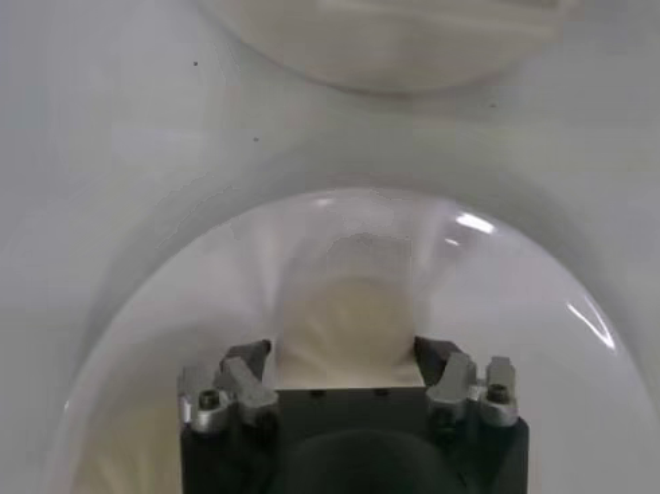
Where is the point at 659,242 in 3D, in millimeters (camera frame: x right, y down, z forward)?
(214, -3, 285)

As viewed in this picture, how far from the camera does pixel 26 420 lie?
23.2cm

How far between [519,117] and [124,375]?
0.916 ft

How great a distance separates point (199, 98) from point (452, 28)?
168 millimetres

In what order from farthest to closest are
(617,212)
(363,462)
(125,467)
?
(617,212) > (125,467) > (363,462)

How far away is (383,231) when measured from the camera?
249 millimetres

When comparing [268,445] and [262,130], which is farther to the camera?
[262,130]

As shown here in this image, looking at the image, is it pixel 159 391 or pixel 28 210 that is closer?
pixel 159 391

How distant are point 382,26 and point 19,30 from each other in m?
0.219

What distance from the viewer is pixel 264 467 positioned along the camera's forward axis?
0.131 metres

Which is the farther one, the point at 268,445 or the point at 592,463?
the point at 592,463

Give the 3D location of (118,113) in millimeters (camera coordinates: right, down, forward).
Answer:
(-125, -79, 262)

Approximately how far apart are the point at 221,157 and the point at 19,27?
14.3cm

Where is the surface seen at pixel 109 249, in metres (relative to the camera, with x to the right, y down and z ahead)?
(-0.125, 0.001, 0.250)

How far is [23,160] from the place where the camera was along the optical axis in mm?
252

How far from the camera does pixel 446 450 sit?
0.458ft

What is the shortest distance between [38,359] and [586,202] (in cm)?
33.9

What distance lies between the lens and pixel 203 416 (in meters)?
0.143

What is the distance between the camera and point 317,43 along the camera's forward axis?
0.901 feet

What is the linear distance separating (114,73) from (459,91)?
0.700ft

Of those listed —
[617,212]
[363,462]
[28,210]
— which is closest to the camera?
[363,462]

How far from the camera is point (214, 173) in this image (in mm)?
262

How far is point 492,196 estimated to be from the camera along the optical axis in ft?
0.913
